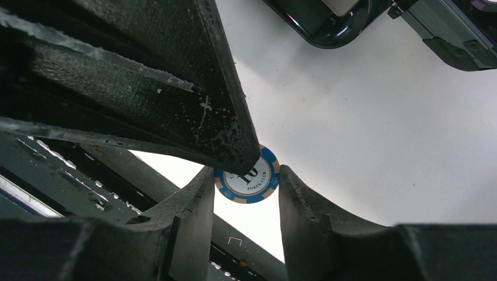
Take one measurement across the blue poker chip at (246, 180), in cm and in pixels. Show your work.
Actual size ≈ 3.8 cm
Endpoints: (222, 193), (278, 163)
Size in pixels = √((278 − 222)² + (193 − 163)²) = 64 px
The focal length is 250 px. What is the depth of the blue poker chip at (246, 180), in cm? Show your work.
Depth = focal length × actual size ÷ size in pixels = 250 × 3.8 ÷ 64 = 14.8 cm
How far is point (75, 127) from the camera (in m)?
0.06
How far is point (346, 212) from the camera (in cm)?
8.1
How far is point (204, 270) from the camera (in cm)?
9.7
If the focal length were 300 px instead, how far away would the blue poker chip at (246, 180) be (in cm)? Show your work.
Depth = focal length × actual size ÷ size in pixels = 300 × 3.8 ÷ 64 = 17.8 cm
